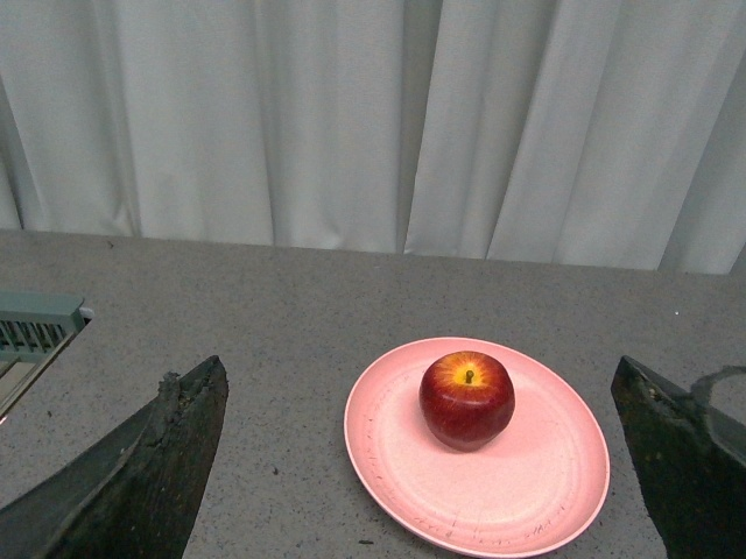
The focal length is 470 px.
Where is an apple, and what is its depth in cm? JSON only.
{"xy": [466, 401], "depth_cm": 37.0}
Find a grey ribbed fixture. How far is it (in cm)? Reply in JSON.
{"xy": [35, 326], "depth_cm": 55.6}
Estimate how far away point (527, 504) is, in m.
0.368
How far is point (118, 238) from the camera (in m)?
0.711
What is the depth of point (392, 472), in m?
0.384
